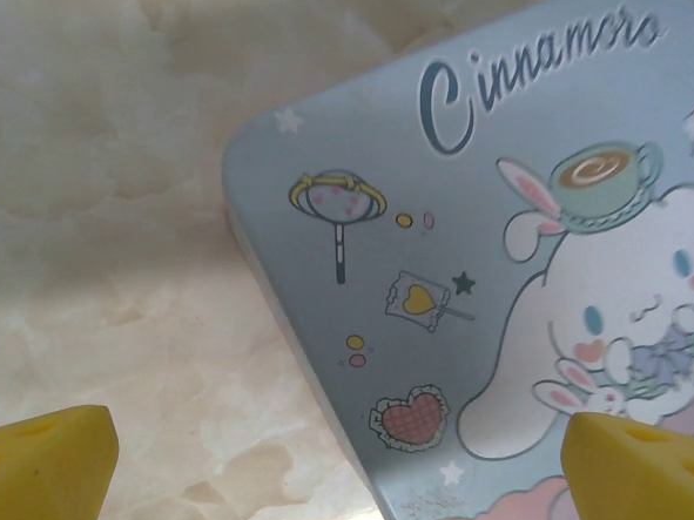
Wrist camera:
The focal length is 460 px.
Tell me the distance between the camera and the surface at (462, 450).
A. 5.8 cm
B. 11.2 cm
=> B.
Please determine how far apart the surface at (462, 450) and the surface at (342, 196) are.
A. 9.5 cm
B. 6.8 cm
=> B.
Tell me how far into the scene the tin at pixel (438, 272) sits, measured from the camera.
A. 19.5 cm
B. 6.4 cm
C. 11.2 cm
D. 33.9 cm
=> C.
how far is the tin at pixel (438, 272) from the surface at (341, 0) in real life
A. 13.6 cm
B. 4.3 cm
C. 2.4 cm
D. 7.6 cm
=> A.
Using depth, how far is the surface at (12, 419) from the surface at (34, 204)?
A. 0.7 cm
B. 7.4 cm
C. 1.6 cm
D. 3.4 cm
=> B.
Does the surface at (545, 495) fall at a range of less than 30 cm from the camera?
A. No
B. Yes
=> B.
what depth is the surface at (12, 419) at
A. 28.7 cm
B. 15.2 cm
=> B.
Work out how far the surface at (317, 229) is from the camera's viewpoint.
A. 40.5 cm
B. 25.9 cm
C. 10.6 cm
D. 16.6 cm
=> C.
